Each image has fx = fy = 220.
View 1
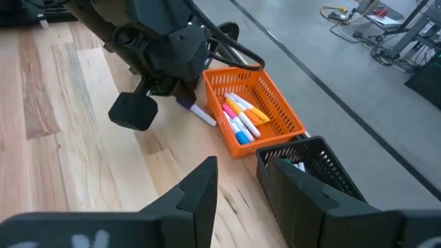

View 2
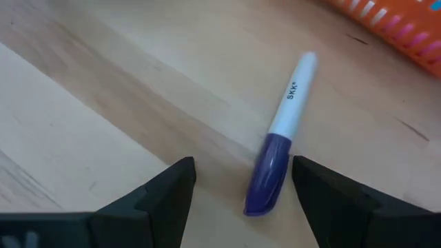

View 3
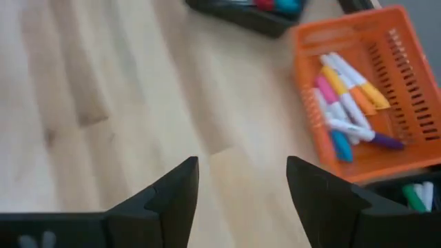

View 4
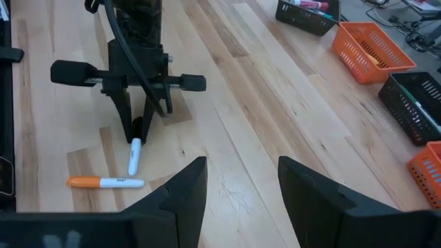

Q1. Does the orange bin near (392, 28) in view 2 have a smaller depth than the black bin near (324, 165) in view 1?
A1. yes

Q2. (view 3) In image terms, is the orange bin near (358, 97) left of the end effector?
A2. no

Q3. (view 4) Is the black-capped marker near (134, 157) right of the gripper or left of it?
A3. left

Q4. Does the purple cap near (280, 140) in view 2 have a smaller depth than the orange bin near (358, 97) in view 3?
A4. yes

